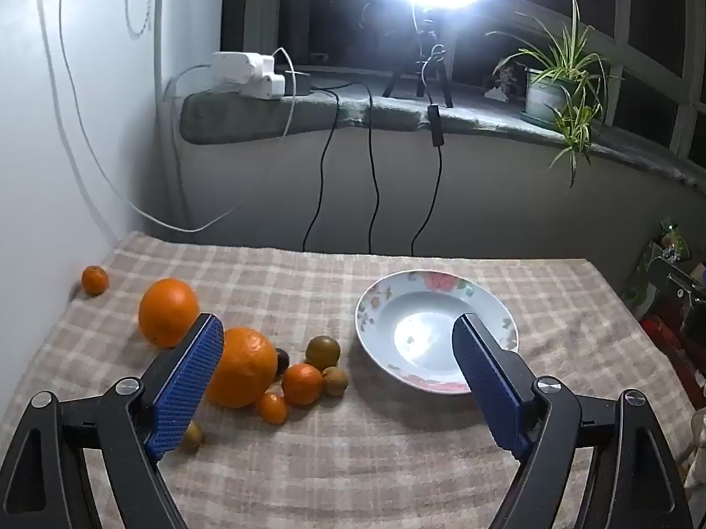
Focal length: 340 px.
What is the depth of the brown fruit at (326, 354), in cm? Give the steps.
Physical size ~ 3.3 cm
Endpoints: (307, 345), (338, 360)
Size in pixels = sqrt((338 - 307)**2 + (360 - 345)**2) = 34 px
Distance = focal length * physical size / size in pixels = 340 * 3.3 / 34 = 33.0 cm
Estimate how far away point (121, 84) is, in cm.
39.6
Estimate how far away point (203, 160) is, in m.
0.569
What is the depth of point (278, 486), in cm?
19.6
